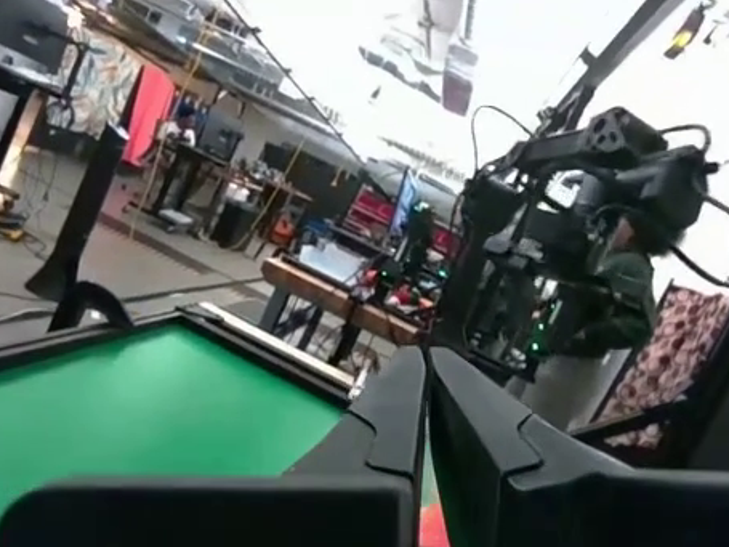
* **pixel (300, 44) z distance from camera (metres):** 5.4
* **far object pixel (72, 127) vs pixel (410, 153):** pixel (410, 153)
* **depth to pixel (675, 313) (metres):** 4.9
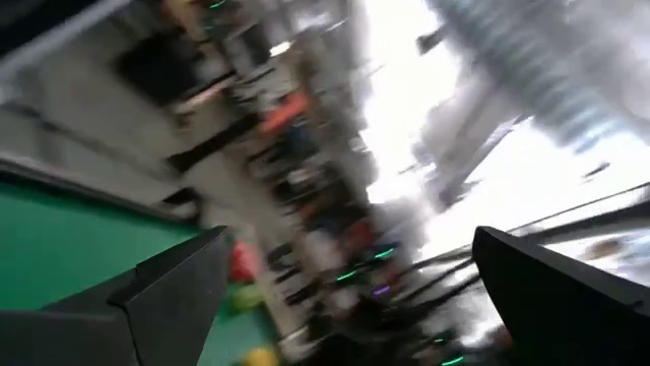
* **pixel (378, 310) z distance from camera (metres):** 0.6
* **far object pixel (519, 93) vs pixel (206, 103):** pixel (206, 103)
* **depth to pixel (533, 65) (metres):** 2.9
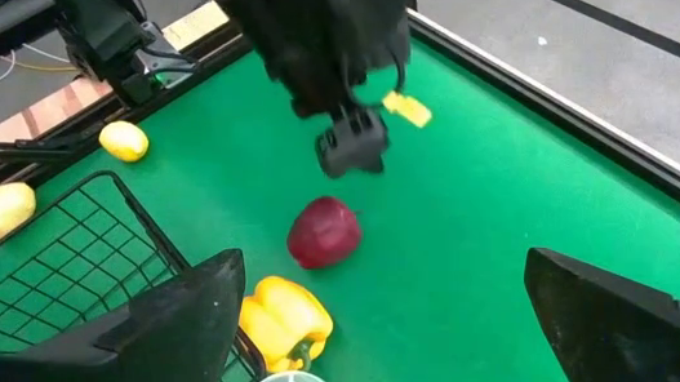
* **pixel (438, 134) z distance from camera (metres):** 0.5
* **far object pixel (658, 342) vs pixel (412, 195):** pixel (412, 195)
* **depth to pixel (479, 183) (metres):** 0.5
